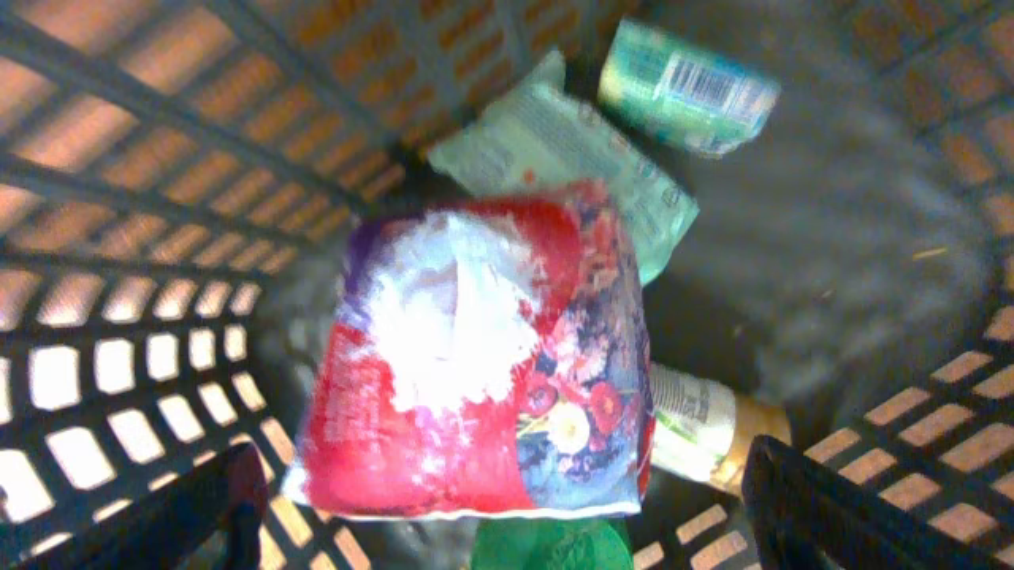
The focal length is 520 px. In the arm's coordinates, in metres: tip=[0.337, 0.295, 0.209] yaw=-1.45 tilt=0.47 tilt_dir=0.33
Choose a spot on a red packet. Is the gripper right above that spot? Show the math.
Red packet: pixel (477, 364)
Where the gripper would land: (529, 393)
Offset right in the image: about -0.018 m
Offset up in the image: about 0.008 m
Image right, in the arm's axes = (cos(yaw), sin(yaw)) = (cos(-1.45), sin(-1.45)) = (0.121, -0.993)
Image up, in the arm's axes = (-sin(yaw), cos(yaw)) = (0.993, 0.121)
Move = offset right * image right + offset up * image up = -0.018 * (0.121, -0.993) + 0.008 * (0.993, 0.121) = (0.006, 0.019) m
New position = tip + move = (0.337, 0.295) + (0.006, 0.019) = (0.343, 0.314) m
Distance to move = sqrt(0.006^2 + 0.019^2) = 0.01992 m
Lined up (within 0.02 m)? 0.01992 < 0.02, so yes
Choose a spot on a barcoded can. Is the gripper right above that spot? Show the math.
Barcoded can: pixel (689, 86)
Where the gripper would land: (529, 393)
Offset right in the image: about 0.065 m
Offset up in the image: about 0.122 m
Image right, in the arm's axes = (cos(yaw), sin(yaw)) = (cos(-1.45), sin(-1.45)) = (0.121, -0.993)
Image up, in the arm's axes = (-sin(yaw), cos(yaw)) = (0.993, 0.121)
Move = offset right * image right + offset up * image up = 0.065 * (0.121, -0.993) + 0.122 * (0.993, 0.121) = (0.129, -0.050) m
New position = tip + move = (0.337, 0.295) + (0.129, -0.050) = (0.466, 0.245) m
Distance to move = sqrt(0.129^2 + (-0.050)^2) = 0.138 m
Lined up (within 0.02 m)? 0.138 >= 0.02, so no
